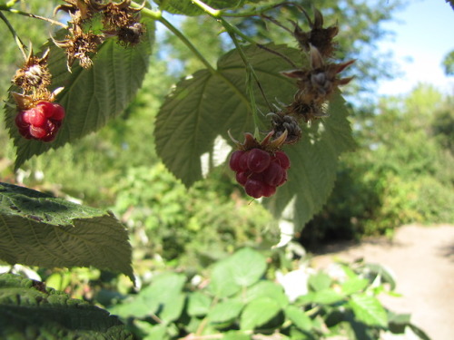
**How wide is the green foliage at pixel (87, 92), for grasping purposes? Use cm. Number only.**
2.9

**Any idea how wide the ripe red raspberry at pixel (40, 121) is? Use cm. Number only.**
1.2

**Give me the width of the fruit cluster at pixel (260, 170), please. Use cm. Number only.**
1.4

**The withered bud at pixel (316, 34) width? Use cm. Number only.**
1.1

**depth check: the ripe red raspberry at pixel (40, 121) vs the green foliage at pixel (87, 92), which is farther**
green foliage

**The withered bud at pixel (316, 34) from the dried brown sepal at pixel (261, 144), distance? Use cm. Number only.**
2.9

